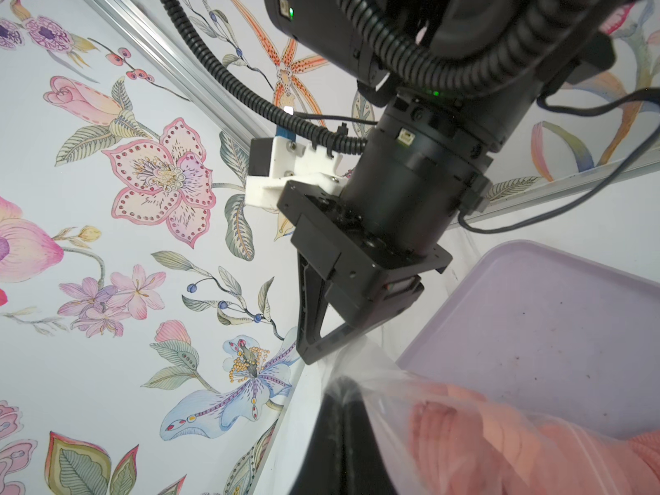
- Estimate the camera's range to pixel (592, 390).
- 6.7 inches
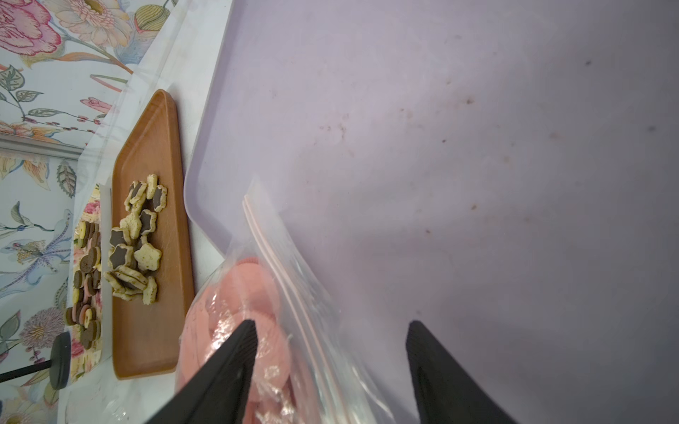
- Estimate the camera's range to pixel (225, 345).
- 3.1 inches
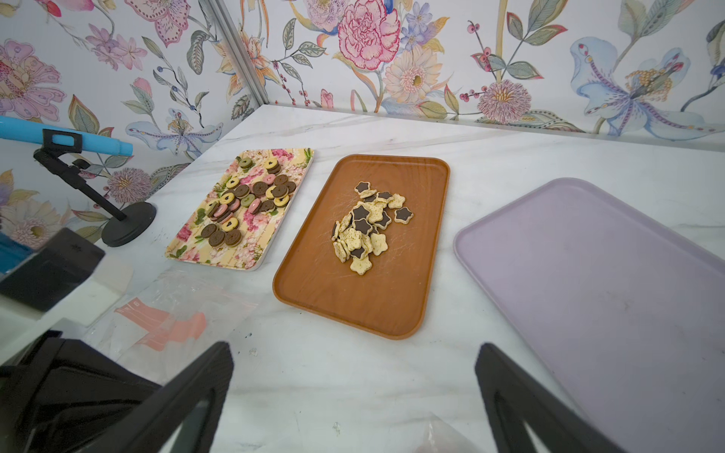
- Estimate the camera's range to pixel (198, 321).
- 14.9 inches
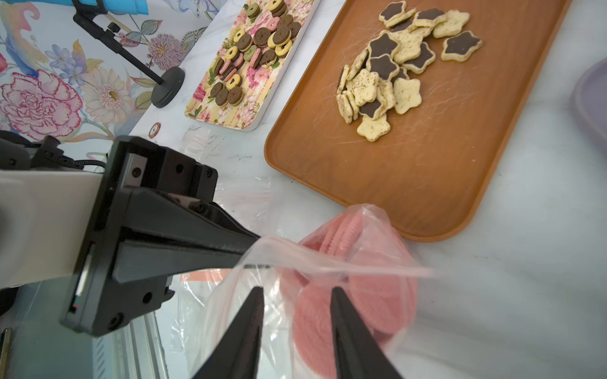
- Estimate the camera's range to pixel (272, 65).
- 13.8 inches
